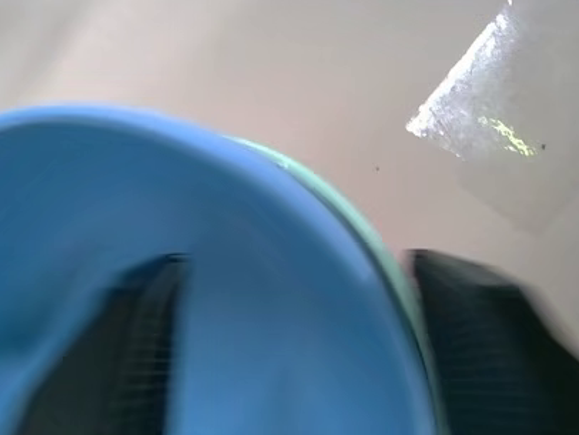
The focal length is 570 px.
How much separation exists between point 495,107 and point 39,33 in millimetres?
189

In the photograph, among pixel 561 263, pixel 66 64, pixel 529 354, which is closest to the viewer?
pixel 529 354

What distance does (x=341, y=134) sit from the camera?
20.2 centimetres

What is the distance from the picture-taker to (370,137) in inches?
7.87

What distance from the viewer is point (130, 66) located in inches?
8.86

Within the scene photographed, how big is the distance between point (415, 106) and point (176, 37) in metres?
0.098

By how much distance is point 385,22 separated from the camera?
0.672 ft

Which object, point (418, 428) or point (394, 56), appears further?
point (394, 56)

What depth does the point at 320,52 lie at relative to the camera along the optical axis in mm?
208

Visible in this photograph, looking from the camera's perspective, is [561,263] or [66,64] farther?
[66,64]

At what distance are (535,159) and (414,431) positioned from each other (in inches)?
5.03

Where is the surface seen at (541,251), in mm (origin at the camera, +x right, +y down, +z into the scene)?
(79, 11, 183)

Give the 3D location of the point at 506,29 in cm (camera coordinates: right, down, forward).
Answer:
(7.3, -6.4, 19.6)

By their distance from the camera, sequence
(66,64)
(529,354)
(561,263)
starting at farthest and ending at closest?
(66,64) > (561,263) > (529,354)

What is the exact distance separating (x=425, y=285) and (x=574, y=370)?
0.078 ft

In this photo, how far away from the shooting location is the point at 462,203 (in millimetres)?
190

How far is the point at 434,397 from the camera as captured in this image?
0.086 metres

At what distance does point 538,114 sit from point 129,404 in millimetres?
169

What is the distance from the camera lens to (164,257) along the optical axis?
87 mm

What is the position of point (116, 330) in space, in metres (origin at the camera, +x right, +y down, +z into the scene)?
(-0.023, 0.015, 0.073)

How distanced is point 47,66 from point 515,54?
0.603 ft

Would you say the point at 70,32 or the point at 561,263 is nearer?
the point at 561,263

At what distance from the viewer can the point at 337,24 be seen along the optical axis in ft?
0.684
